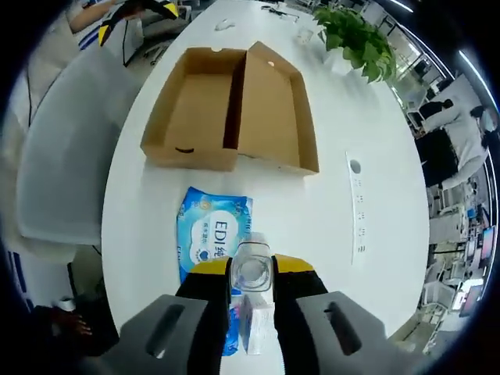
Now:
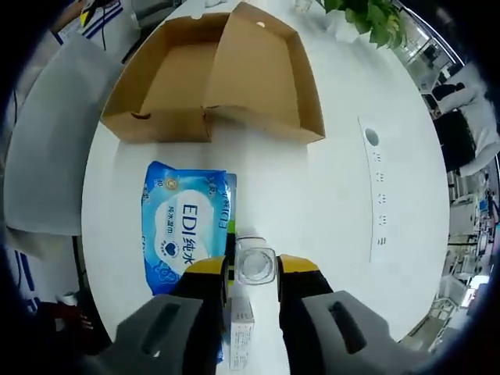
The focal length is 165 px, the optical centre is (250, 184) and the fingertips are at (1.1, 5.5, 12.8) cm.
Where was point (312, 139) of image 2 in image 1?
[309, 173]
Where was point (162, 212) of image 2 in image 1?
[198, 227]
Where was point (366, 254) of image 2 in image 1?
[349, 258]
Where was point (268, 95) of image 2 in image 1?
[278, 138]
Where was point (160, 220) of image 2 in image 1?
[196, 233]
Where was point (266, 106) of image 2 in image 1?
[277, 148]
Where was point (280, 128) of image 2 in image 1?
[288, 168]
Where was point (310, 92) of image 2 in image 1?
[309, 134]
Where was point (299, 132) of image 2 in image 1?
[299, 170]
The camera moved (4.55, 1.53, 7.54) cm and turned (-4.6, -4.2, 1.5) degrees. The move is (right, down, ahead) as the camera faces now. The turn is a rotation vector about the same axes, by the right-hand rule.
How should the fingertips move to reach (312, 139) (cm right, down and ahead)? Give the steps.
Same point in image 1: (309, 173)
Lens distortion: too large to triangulate
Depth by eye: about 21.1 cm
Right of the camera: about 8.6 cm
Down from the camera: about -6.3 cm
Offset = (right, down, depth) - fingertips = (8.6, -6.3, 21.1) - (1.1, 5.5, 12.8) = (7.5, -11.8, 8.3) cm
Would closing now pinch that exact spot? no
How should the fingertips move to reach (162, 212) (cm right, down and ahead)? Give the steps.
Same point in image 1: (198, 227)
Lens distortion: too large to triangulate
Depth by eye: about 18.1 cm
Right of the camera: about -10.8 cm
Down from the camera: about 3.5 cm
Offset = (right, down, depth) - fingertips = (-10.8, 3.5, 18.1) - (1.1, 5.5, 12.8) = (-11.9, -2.0, 5.3) cm
Would closing now pinch that exact spot? no
